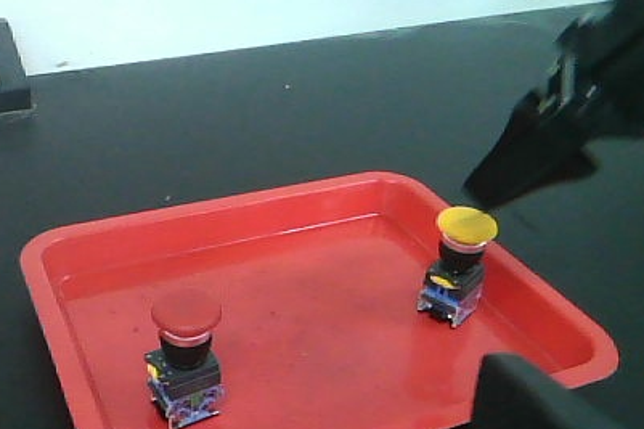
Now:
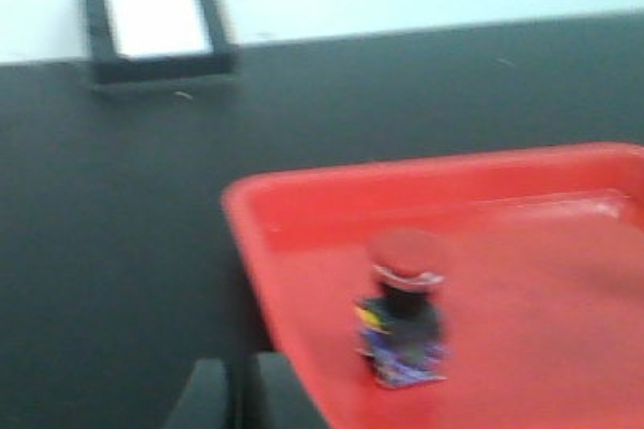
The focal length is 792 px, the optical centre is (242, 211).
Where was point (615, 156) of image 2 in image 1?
[371, 183]
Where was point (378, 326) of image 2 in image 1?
[158, 379]
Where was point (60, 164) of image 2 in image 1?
out of view
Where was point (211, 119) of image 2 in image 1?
[4, 161]
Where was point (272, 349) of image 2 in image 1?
[65, 404]
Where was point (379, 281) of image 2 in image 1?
[161, 337]
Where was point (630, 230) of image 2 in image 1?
[383, 250]
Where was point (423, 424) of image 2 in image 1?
out of view
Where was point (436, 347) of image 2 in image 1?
[213, 388]
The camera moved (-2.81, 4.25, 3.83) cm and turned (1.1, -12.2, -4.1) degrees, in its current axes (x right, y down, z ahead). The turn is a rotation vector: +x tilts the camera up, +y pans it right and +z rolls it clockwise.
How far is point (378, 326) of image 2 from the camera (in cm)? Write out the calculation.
Match in image 1: (158, 379)
Lens distortion: small
Corrected for the turn = (158, 379) rotated by (-1.1, 12.2, 4.1) degrees = (315, 394)
Disparity in y = 394 − 326 = 68 px
Pixels from centre = 394 − 211 = 183 px
Depth = (focal length × move down − pixels from centre × move ahead) / disparity = (792 × 4.25 − 183 × 3.83) / 68 = (3366 − 700.89) / 68 = 2665.11 / 68 = 39.2 cm
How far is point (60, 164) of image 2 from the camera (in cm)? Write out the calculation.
Match in image 1: out of view, so can't triangulate
Estimated depth ≈ 64.3 cm
